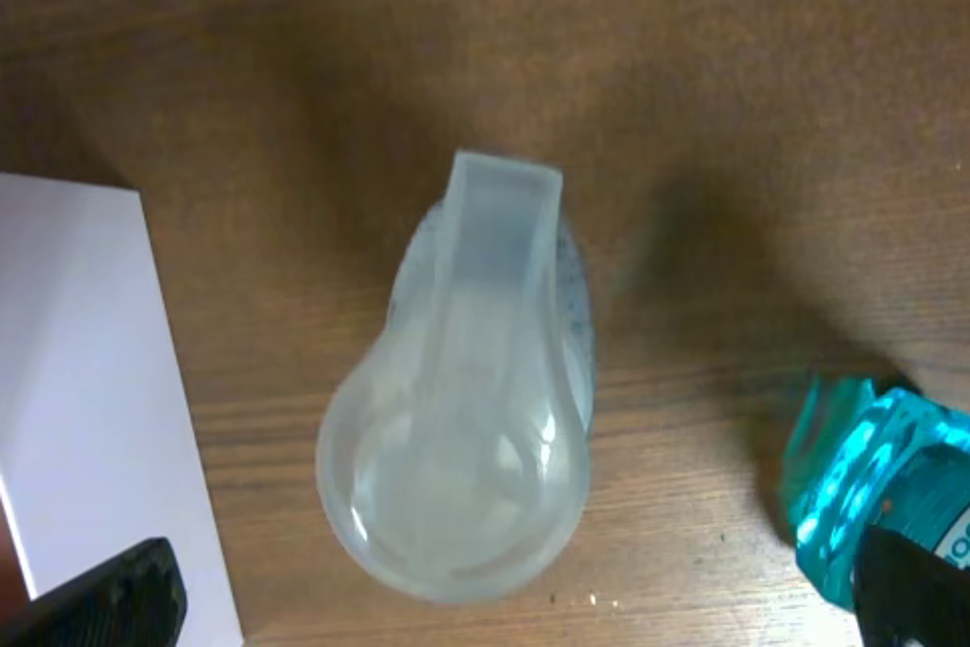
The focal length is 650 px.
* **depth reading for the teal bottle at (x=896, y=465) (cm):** 20
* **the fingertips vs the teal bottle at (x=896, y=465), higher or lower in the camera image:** lower
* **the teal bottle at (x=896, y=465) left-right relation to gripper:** right
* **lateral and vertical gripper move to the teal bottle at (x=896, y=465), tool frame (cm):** 13 to the right, 5 down
